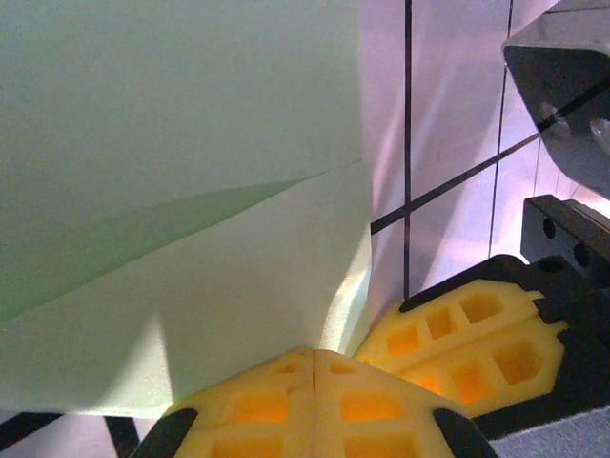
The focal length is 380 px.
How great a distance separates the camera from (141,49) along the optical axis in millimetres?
55

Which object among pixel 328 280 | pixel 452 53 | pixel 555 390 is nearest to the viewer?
pixel 555 390

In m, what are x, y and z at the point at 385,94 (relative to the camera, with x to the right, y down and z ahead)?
(0.023, -0.038, 0.106)

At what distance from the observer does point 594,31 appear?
0.215ft

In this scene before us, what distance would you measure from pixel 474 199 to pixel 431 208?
50 millimetres

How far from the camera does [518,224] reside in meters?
0.258

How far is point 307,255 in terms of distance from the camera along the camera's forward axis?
0.299 feet

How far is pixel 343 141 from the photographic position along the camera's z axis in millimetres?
95

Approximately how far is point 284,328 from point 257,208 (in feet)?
0.099

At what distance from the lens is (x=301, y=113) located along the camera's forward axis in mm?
82

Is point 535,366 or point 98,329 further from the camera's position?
point 535,366

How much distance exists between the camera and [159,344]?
6.5 cm

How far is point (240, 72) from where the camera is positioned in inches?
2.71

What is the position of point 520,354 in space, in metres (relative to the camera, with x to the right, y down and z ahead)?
(0.053, 0.030, 0.091)

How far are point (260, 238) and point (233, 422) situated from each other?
35 millimetres

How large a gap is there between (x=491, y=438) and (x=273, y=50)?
0.089 metres

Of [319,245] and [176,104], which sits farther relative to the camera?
[319,245]

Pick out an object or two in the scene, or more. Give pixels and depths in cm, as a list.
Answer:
- paper (181, 191): 6.4 cm
